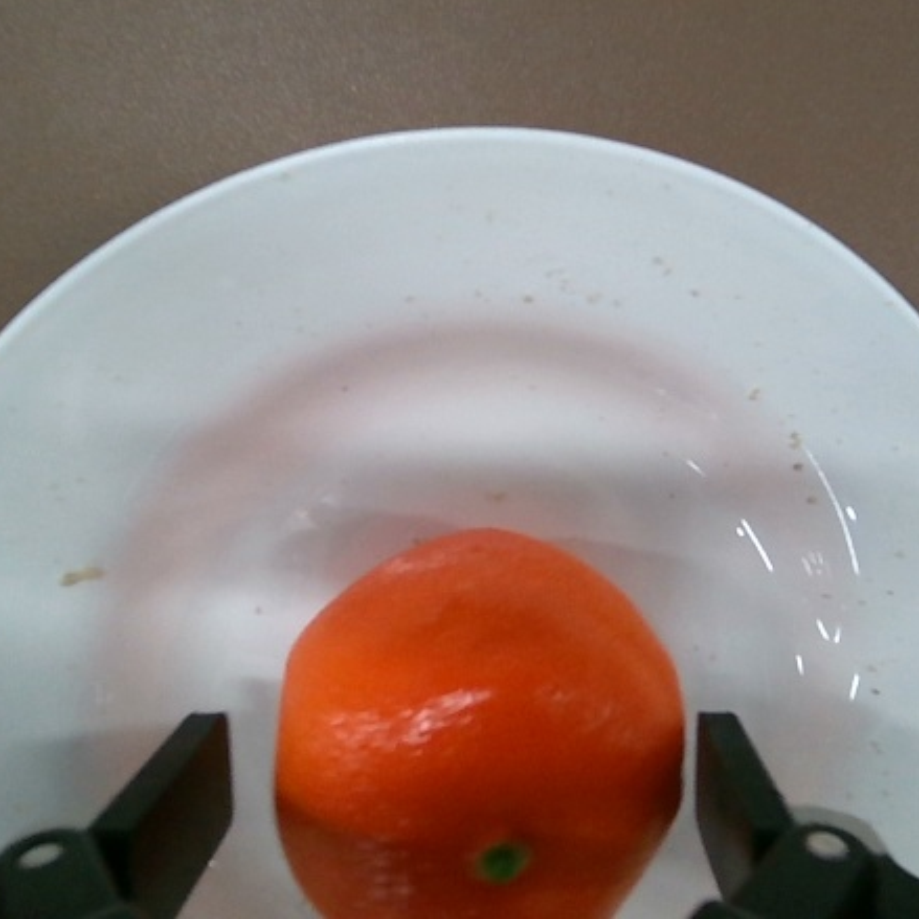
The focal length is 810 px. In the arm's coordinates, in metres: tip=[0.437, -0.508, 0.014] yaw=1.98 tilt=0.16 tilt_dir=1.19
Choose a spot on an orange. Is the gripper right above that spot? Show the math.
Orange: at (484, 721)
Going straight down, the gripper lands at: (464, 732)
Error right in the picture: about 0.002 m
Error up in the picture: about 0.027 m
Picture right, in the arm's axes = (cos(yaw), sin(yaw)) = (cos(1.98), sin(1.98)) = (-0.398, 0.917)
Picture up, in the arm's axes = (-sin(yaw), cos(yaw)) = (-0.917, -0.398)
Move = error right * picture right + error up * picture up = 0.002 * (-0.398, 0.917) + 0.027 * (-0.917, -0.398) = (-0.026, -0.009) m
Goal = tip + move = (0.437, -0.508) + (-0.026, -0.009) = (0.411, -0.517) m
Distance to move = sqrt((-0.026)^2 + (-0.009)^2) = 0.028 m
Lined up (within 0.02 m)? 0.028 >= 0.02, so no
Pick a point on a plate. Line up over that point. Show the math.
Plate: at (467, 269)
Going straight down, the gripper lands at: (464, 732)
Error right in the picture: about 0.003 m
Error up in the picture: about 0.092 m
Picture right, in the arm's axes = (cos(yaw), sin(yaw)) = (cos(1.98), sin(1.98)) = (-0.398, 0.917)
Picture up, in the arm's axes = (-sin(yaw), cos(yaw)) = (-0.917, -0.398)
Move = error right * picture right + error up * picture up = 0.003 * (-0.398, 0.917) + 0.092 * (-0.917, -0.398) = (-0.086, -0.034) m
Goal = tip + move = (0.437, -0.508) + (-0.086, -0.034) = (0.351, -0.542) m
Distance to move = sqrt((-0.086)^2 + (-0.034)^2) = 0.092 m
Lined up already (within 0.02 m)? 0.092 >= 0.02, so no
